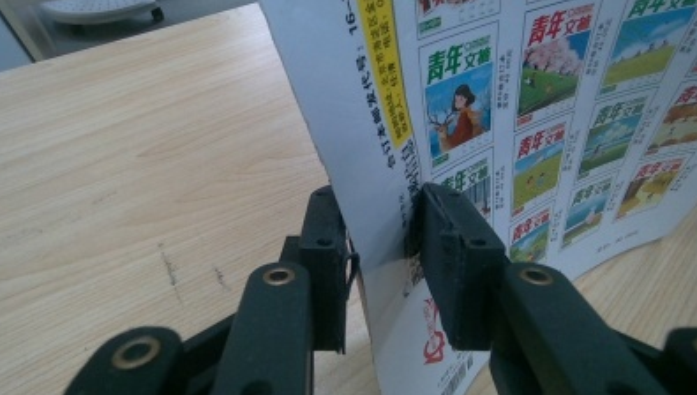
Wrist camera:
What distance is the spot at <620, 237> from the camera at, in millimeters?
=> 199 mm.
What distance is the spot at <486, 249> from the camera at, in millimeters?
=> 72 mm.
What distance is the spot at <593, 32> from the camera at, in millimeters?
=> 101 mm.
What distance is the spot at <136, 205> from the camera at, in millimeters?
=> 230 mm.
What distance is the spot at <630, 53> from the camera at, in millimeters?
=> 115 mm.
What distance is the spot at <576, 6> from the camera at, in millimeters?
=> 95 mm.
